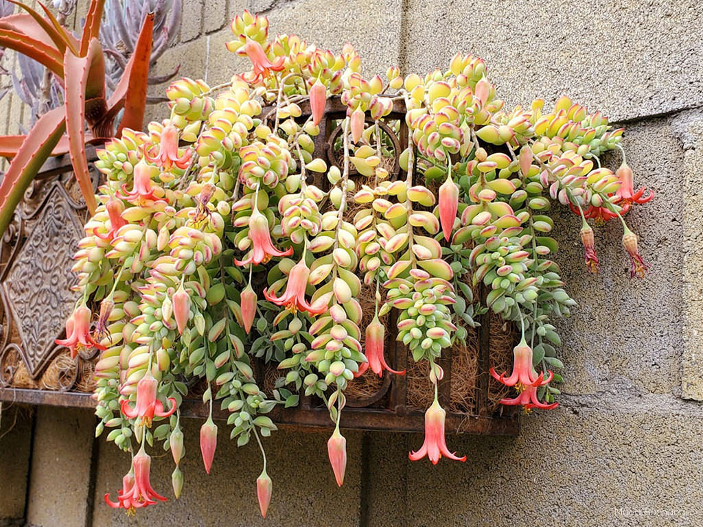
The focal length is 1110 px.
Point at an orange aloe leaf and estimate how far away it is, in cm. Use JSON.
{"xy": [79, 116], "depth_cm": 82.1}
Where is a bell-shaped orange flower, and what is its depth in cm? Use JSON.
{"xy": [524, 379], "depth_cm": 69.8}
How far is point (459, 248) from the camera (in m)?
0.705
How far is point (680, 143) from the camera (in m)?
0.751
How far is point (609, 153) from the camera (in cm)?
77.7
